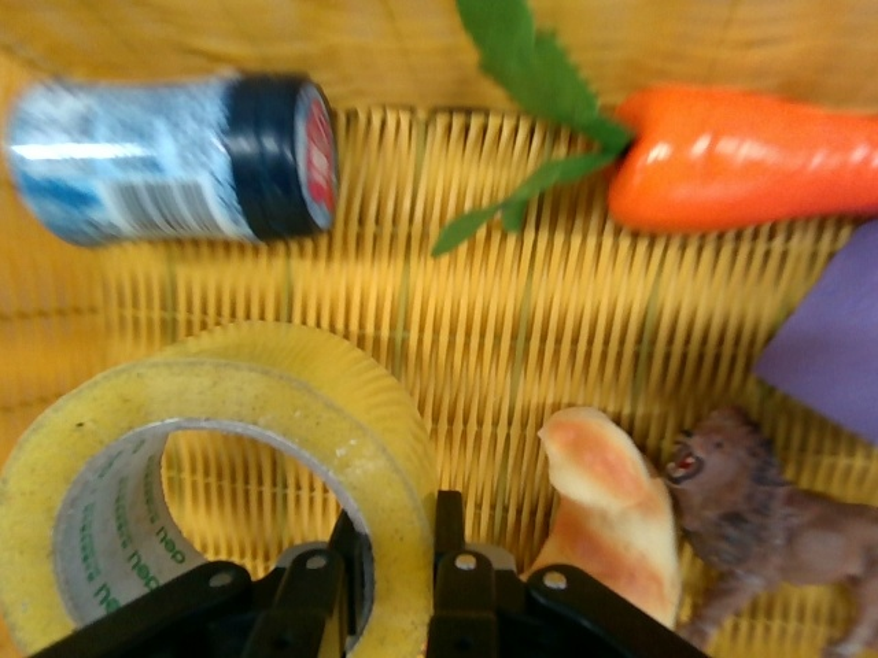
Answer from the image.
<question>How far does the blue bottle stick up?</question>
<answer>~5.2 cm.</answer>
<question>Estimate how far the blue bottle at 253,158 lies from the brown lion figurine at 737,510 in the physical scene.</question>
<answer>~18.1 cm.</answer>
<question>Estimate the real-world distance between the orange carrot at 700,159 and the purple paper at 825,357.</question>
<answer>~7.1 cm.</answer>
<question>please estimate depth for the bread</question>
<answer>~17.4 cm.</answer>
